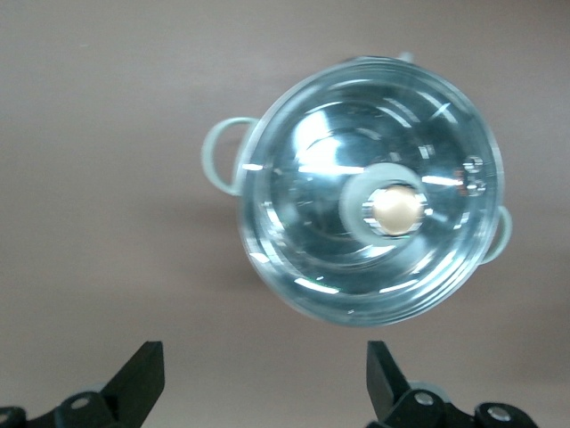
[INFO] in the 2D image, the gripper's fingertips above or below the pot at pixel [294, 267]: Below.
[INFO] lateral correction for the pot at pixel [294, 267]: Right.
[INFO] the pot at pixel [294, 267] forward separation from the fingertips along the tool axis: 190 millimeters.
